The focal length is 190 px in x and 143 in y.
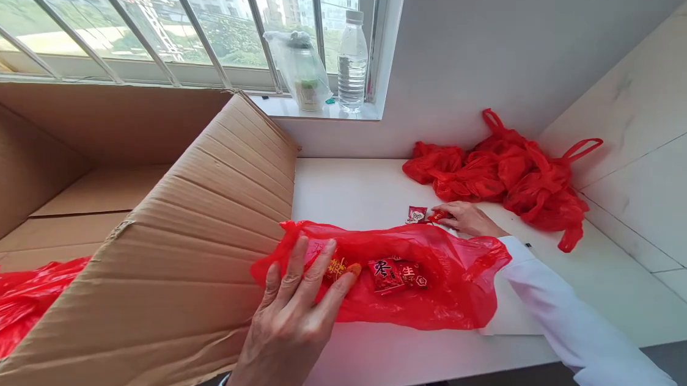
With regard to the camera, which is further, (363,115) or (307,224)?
(363,115)

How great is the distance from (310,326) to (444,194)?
0.425 metres

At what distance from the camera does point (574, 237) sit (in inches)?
13.55

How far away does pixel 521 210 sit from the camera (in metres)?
0.431

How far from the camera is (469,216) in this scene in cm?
33.7

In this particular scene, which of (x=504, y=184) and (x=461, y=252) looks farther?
(x=504, y=184)

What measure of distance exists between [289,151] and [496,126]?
56.5 cm

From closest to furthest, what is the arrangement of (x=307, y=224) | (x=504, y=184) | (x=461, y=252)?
(x=307, y=224) < (x=461, y=252) < (x=504, y=184)

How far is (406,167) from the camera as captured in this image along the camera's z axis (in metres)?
0.529

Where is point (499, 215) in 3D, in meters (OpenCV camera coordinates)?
(0.393, 0.077, 0.435)

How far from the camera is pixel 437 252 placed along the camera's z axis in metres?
0.292

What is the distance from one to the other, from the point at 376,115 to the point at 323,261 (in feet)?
1.613

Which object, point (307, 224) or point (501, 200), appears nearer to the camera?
point (307, 224)

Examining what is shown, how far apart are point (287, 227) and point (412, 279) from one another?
267mm

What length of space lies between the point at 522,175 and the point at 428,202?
0.273 m

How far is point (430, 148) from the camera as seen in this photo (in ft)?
1.735

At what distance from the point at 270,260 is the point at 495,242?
0.869 ft

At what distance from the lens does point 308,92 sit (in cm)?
46.7

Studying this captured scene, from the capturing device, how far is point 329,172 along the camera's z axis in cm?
56.6

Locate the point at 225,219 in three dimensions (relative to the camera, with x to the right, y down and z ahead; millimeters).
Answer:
(-131, 39, 241)

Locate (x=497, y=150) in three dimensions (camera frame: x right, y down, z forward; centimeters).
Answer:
(46.1, -17.1, 51.4)

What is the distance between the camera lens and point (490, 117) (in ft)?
1.519

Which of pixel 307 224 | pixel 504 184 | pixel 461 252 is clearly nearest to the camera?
pixel 307 224
